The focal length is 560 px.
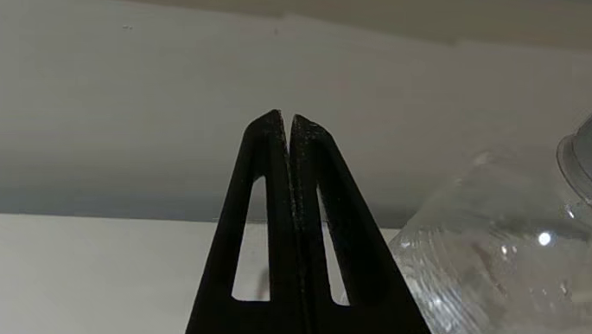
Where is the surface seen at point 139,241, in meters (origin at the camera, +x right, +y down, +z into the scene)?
(-0.085, 0.041, 0.299)

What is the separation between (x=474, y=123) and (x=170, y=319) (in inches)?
7.64

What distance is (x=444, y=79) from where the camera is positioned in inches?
11.33

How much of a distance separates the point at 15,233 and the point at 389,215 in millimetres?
233

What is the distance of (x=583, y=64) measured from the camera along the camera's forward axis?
0.293 meters

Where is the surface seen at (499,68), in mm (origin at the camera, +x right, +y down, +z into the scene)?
(100, -49, 288)

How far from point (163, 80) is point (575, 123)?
23.1 centimetres

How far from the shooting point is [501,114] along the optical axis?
0.317 metres

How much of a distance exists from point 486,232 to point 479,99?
131 millimetres

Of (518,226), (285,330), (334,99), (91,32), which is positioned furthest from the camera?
(334,99)

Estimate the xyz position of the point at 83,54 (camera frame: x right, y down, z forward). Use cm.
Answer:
(-9.5, -5.0, 24.1)

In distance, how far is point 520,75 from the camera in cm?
29.4

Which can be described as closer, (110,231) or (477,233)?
(477,233)

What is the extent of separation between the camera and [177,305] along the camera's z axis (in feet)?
0.932

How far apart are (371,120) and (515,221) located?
0.134 metres

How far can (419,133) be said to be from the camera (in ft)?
1.048

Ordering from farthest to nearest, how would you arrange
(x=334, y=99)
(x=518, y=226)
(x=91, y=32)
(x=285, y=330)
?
1. (x=334, y=99)
2. (x=91, y=32)
3. (x=518, y=226)
4. (x=285, y=330)

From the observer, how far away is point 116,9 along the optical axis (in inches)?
8.87

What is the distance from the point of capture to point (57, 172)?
0.993ft

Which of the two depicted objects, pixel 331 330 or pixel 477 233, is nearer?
pixel 331 330

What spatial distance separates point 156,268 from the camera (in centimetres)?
29.3

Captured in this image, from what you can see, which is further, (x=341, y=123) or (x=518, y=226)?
(x=341, y=123)

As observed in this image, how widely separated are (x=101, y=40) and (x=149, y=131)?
0.062 meters
